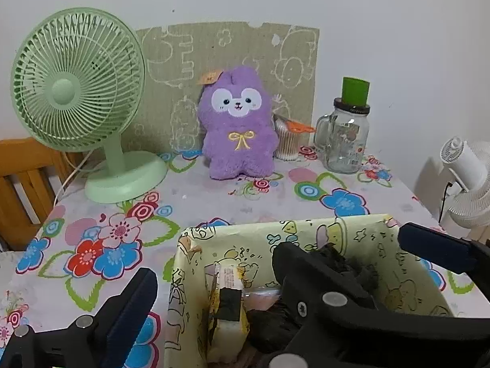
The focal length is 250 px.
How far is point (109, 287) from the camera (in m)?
0.25
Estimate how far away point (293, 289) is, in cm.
7.7
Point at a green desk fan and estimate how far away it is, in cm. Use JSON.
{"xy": [79, 67], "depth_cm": 21.8}
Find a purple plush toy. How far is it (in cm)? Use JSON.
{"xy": [235, 107], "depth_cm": 40.9}
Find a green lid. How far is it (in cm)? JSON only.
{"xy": [355, 89], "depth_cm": 37.4}
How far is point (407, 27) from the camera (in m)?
0.39
